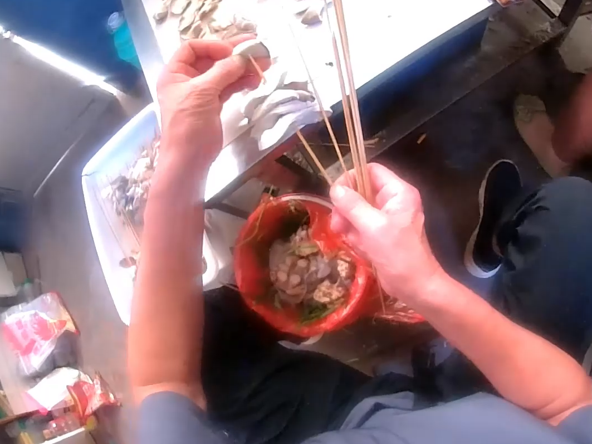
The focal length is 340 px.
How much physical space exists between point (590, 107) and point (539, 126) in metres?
0.298

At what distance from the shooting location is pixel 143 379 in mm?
293

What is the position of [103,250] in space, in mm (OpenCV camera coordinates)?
(-402, 63, 627)

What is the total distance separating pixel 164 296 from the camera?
29.1cm

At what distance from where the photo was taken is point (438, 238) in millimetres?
731

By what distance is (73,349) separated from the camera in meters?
1.075

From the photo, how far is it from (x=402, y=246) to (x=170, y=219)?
0.646 ft

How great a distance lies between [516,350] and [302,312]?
0.415 m

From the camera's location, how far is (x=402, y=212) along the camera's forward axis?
0.276 meters

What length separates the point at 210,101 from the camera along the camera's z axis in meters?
0.277

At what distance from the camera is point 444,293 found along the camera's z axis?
25.7 centimetres

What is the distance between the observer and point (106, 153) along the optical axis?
65.9cm

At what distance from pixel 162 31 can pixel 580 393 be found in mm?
672

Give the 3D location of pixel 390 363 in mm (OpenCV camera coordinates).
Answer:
(213, 336, 732)

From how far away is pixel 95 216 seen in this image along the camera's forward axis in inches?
25.23

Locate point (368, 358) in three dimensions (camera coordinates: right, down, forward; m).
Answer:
(0.165, 0.329, 0.761)
